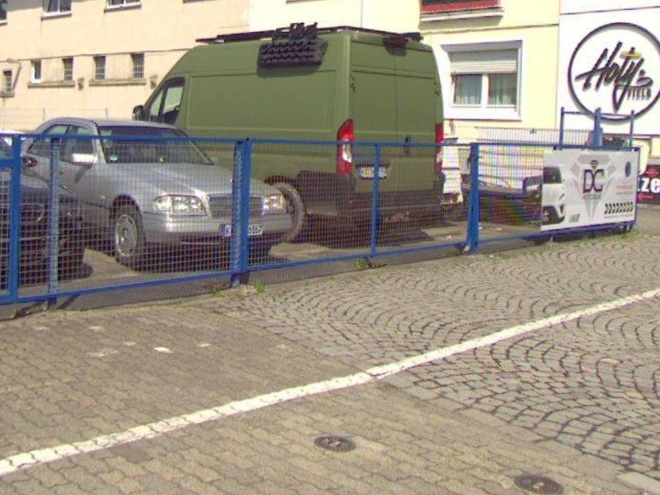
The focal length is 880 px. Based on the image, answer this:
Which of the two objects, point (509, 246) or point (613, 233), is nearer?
point (509, 246)

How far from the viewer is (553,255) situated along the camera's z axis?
36.5 feet

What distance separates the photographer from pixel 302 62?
10656mm

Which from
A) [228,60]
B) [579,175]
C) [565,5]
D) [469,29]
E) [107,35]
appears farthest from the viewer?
[107,35]

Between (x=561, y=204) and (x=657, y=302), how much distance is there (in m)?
4.02

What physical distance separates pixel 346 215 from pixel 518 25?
12255 millimetres

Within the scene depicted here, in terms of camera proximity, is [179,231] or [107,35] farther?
[107,35]

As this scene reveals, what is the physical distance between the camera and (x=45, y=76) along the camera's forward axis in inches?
1293

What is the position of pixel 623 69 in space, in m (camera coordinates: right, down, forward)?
(5.98, -3.64, 19.84)

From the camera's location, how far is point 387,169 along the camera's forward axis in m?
10.8

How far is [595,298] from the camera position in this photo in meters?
8.42

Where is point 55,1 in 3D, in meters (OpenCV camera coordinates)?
(-11.19, -9.68, 34.39)

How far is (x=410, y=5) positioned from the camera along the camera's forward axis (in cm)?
2280

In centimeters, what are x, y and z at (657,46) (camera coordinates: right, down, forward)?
(652, -399, 1940)

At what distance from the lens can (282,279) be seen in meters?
8.26

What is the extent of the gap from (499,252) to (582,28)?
10.8 meters

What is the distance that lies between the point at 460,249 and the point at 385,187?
1.87m

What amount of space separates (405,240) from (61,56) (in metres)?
24.4

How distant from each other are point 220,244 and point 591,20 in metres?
14.4

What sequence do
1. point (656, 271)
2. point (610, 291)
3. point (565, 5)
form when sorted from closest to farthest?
1. point (610, 291)
2. point (656, 271)
3. point (565, 5)

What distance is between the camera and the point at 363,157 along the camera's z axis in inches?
405

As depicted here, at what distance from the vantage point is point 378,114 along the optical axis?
10.7 m

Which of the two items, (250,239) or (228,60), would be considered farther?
(228,60)
